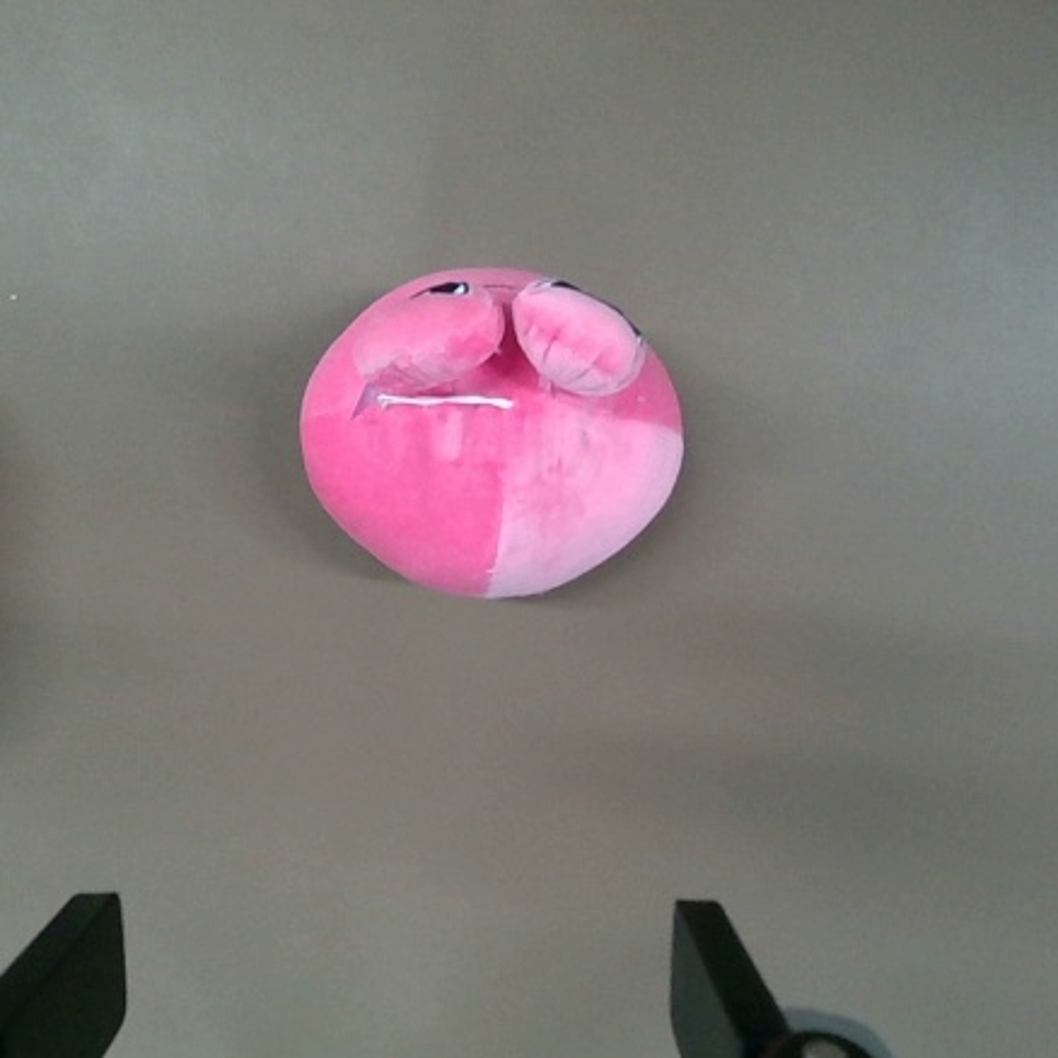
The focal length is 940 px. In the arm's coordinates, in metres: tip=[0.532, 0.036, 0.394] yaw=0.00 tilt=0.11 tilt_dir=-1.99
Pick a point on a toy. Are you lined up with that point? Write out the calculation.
Toy: pixel (493, 428)
Where the gripper would land: (467, 581)
Offset right in the image ≈ 0.014 m
Offset up in the image ≈ 0.073 m
Image right, in the arm's axes = (cos(yaw), sin(yaw)) = (cos(0.00), sin(0.00)) = (1.000, 0.000)
Image up, in the arm's axes = (-sin(yaw), cos(yaw)) = (0.000, 1.000)
Move = offset right × image right + offset up × image up = 0.014 × (1.000, 0.000) + 0.073 × (0.000, 1.000) = (0.014, 0.073) m
New position = tip + move = (0.532, 0.036) + (0.014, 0.073) = (0.546, 0.109) m
Length of the move = √(0.014² + 0.073²) = 0.074 m
Lined up (within 0.02 m)? 0.074 ≥ 0.02, so no
